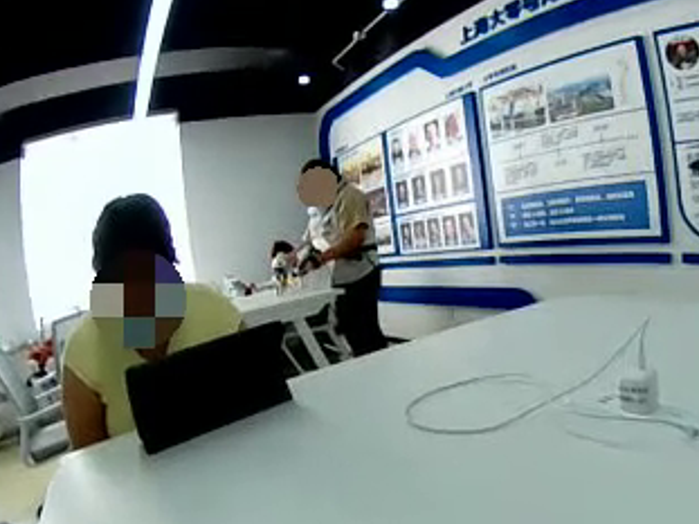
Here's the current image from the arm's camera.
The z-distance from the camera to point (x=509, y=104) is 8.7 ft.
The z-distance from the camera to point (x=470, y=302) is 10.7 ft.
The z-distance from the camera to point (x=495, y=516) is 0.9 ft.
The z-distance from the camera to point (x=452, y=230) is 10.8 ft.
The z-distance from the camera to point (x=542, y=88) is 7.9 ft.
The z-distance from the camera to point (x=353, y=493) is 1.2 ft.
